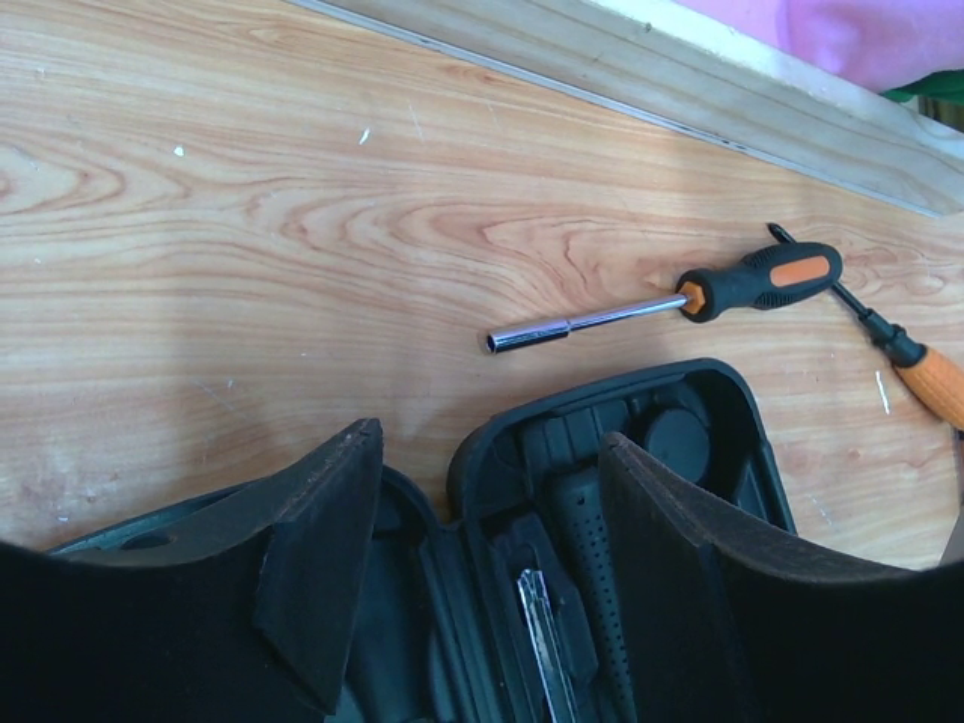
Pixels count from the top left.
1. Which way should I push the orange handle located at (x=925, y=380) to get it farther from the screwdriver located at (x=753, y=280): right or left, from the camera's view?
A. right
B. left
A
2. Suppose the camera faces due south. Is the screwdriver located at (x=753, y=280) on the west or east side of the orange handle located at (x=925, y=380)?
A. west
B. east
B
